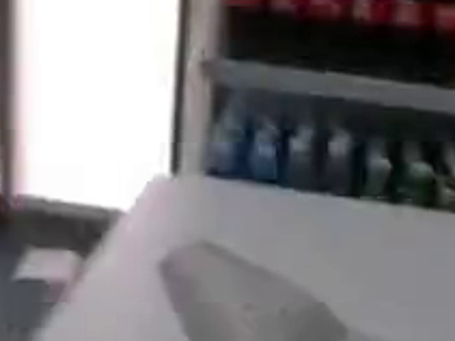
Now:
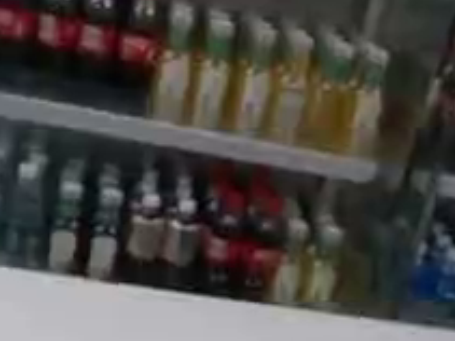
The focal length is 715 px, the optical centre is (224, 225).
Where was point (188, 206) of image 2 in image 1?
out of view
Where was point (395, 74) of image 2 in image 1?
out of view
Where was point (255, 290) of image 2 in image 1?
out of view
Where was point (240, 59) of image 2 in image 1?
out of view
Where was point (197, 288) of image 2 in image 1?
out of view
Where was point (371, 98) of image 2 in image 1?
out of view
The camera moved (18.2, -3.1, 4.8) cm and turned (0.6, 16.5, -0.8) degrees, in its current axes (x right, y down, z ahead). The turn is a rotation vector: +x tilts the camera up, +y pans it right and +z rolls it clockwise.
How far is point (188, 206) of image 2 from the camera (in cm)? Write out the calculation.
Match in image 1: out of view, so can't triangulate
Depth: about 133.9 cm
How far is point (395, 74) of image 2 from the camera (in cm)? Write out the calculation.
Match in image 1: out of view, so can't triangulate
Depth: about 131.7 cm
